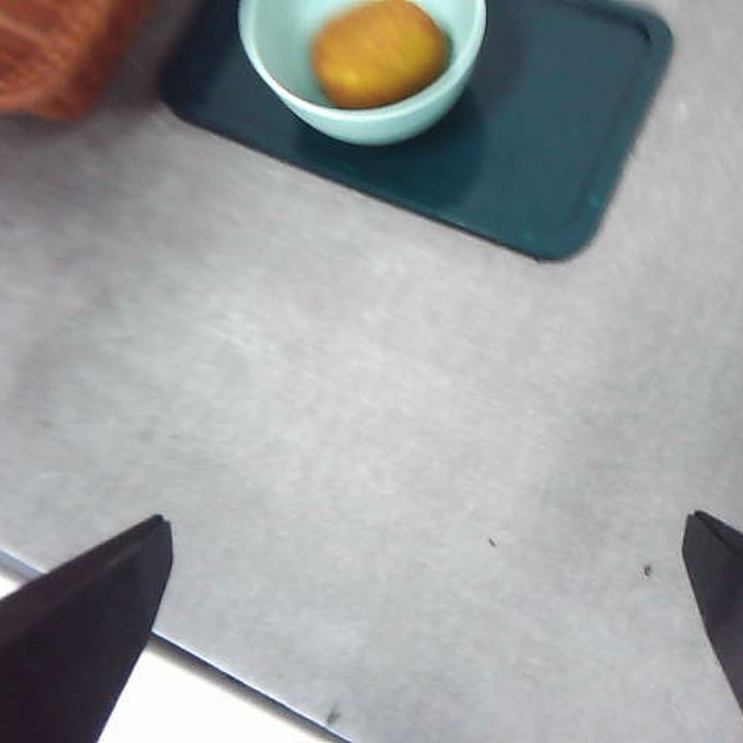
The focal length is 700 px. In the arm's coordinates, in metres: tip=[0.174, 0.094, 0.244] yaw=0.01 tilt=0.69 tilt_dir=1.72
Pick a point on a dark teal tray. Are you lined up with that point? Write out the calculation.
Dark teal tray: at (519, 169)
Where the gripper would land if lowered vertically: (478, 574)
Offset right in the image: about 0.026 m
Offset up in the image: about 0.215 m
Image right, in the arm's axes = (cos(yaw), sin(yaw)) = (cos(0.01), sin(0.01)) = (1.000, 0.010)
Image up, in the arm's axes = (-sin(yaw), cos(yaw)) = (-0.010, 1.000)
Move = offset right * image right + offset up * image up = 0.026 * (1.000, 0.010) + 0.215 * (-0.010, 1.000) = (0.024, 0.215) m
Goal = tip + move = (0.174, 0.094) + (0.024, 0.215) = (0.198, 0.309) m
Distance to move = sqrt(0.024^2 + 0.215^2) = 0.216 m
Lined up (within 0.02 m)? 0.216 >= 0.02, so no
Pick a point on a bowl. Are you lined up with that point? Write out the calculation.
Bowl: at (279, 30)
Where the gripper would land if lowered vertically: (478, 574)
Offset right in the image: about -0.097 m
Offset up in the image: about 0.269 m
Image right, in the arm's axes = (cos(yaw), sin(yaw)) = (cos(0.01), sin(0.01)) = (1.000, 0.010)
Image up, in the arm's axes = (-sin(yaw), cos(yaw)) = (-0.010, 1.000)
Move = offset right * image right + offset up * image up = -0.097 * (1.000, 0.010) + 0.269 * (-0.010, 1.000) = (-0.100, 0.268) m
Goal = tip + move = (0.174, 0.094) + (-0.100, 0.268) = (0.074, 0.362) m
Distance to move = sqrt((-0.100)^2 + 0.268^2) = 0.286 m
Lined up (within 0.02 m)? 0.286 >= 0.02, so no
